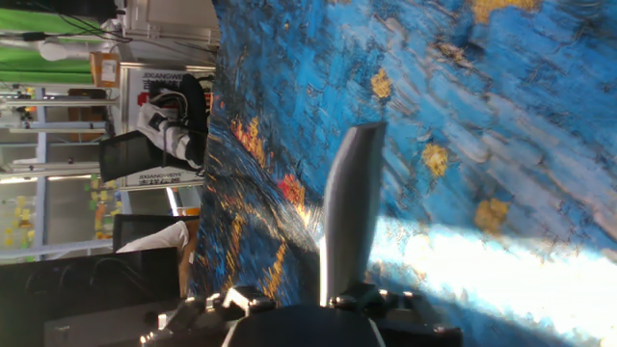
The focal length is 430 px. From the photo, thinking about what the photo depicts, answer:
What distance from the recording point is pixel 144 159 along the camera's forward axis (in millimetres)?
2961

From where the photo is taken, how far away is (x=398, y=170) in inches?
12.78

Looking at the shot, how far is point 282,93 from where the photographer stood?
19.48 inches

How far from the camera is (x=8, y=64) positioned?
3.131m

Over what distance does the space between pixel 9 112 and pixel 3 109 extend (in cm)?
4.9

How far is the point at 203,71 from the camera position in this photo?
300.3cm

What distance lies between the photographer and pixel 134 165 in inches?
116.34

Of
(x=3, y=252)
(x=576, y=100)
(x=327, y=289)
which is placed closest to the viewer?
(x=576, y=100)

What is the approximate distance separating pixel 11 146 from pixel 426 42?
4.530 m

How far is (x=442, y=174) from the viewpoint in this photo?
11.20 inches

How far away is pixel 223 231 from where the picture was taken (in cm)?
73.4

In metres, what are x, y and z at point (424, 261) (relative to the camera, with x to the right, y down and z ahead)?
(0.080, 0.065, 0.307)

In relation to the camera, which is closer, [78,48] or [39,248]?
[78,48]

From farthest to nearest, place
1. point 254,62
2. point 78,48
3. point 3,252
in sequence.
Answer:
point 3,252
point 78,48
point 254,62

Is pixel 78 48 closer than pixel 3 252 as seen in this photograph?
Yes

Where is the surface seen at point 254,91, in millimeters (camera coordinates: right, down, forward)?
(-74, -103, 573)

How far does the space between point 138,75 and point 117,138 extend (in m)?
0.461

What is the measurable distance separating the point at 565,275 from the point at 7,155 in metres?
4.574

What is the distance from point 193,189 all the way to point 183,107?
58.24 inches

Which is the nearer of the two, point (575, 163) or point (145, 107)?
point (575, 163)

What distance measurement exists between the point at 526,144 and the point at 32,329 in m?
1.217

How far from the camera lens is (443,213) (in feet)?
0.939

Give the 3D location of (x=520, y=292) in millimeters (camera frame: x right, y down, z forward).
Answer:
(115, 68, 241)
